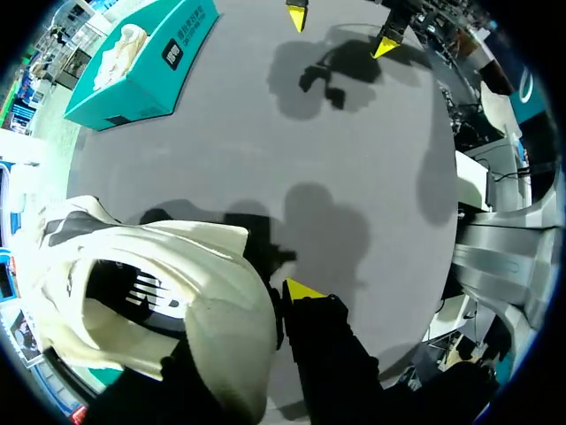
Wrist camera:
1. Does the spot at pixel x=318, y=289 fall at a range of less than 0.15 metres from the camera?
no
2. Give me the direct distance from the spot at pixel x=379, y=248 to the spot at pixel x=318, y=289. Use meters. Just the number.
0.121
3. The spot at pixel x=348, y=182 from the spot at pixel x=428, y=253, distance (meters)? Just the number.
0.221
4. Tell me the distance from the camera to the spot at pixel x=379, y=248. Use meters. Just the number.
0.273
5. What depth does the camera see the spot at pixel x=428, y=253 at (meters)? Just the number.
0.267
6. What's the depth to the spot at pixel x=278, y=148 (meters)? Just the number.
0.279
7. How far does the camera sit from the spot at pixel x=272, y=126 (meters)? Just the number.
0.279
